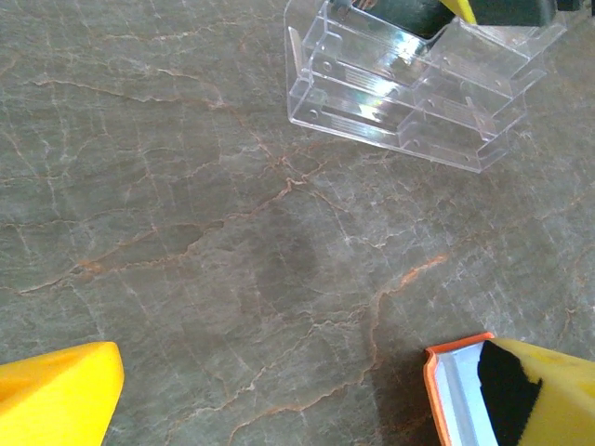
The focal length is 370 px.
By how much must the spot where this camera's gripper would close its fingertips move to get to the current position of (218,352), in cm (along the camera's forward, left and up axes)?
(8.9, 3.9, -3.0)

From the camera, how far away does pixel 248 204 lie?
217 millimetres

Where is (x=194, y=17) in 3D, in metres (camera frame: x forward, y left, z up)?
(0.244, 0.066, 0.139)

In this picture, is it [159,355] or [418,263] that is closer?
[159,355]

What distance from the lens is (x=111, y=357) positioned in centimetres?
9.1

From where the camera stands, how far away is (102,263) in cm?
17.2

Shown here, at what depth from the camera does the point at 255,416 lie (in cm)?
18.1

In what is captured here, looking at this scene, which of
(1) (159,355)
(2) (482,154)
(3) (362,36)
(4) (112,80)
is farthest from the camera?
(2) (482,154)

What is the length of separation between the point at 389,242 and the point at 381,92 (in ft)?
0.37

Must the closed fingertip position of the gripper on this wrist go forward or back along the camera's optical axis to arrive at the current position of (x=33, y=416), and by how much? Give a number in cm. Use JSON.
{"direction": "back", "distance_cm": 2.7}

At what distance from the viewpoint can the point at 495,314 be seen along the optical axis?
0.29 metres

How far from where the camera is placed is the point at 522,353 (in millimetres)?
78

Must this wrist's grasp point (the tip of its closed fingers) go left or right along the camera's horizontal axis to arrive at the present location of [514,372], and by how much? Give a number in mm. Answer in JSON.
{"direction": "right", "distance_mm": 46}

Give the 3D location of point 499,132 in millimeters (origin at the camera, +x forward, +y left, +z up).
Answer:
(322, -183, 81)

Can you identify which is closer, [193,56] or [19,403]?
[19,403]

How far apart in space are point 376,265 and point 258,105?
0.13 m

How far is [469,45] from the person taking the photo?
0.28m

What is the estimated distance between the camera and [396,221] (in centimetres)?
26.8

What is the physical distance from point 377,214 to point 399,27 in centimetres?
13.2

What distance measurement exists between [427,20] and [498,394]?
0.25 metres

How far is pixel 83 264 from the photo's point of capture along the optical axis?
168 millimetres

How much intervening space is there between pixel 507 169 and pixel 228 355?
1.067ft

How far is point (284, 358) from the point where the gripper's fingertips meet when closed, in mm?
111

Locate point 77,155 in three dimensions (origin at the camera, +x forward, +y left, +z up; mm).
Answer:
(182, 108, 34)

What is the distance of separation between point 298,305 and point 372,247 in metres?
0.07

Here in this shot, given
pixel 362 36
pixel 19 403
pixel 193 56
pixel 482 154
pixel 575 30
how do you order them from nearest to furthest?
1. pixel 19 403
2. pixel 193 56
3. pixel 362 36
4. pixel 482 154
5. pixel 575 30

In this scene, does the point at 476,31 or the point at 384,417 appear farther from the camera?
the point at 476,31
